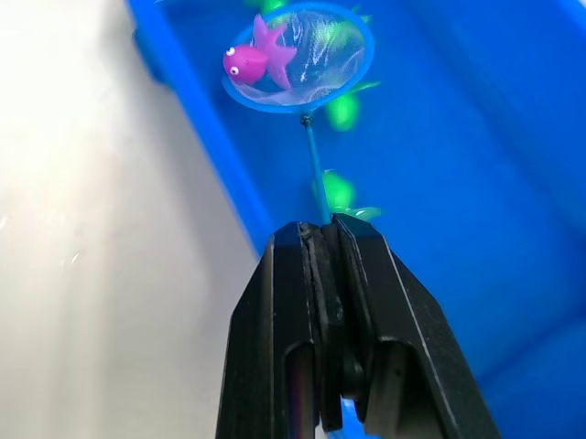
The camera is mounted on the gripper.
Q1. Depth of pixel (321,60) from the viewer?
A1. The depth of pixel (321,60) is 16.6 cm.

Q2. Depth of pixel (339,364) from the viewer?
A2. The depth of pixel (339,364) is 6.2 cm.

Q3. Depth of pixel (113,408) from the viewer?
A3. The depth of pixel (113,408) is 15.6 cm.

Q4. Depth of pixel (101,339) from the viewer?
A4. The depth of pixel (101,339) is 16.4 cm.

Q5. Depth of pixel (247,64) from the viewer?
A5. The depth of pixel (247,64) is 16.7 cm.

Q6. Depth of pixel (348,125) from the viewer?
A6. The depth of pixel (348,125) is 19.0 cm.

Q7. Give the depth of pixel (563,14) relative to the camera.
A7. The distance between the camera and pixel (563,14) comes out to 15.5 cm.

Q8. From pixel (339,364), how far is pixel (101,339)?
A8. The distance from pixel (339,364) to pixel (101,339) is 14.5 cm.

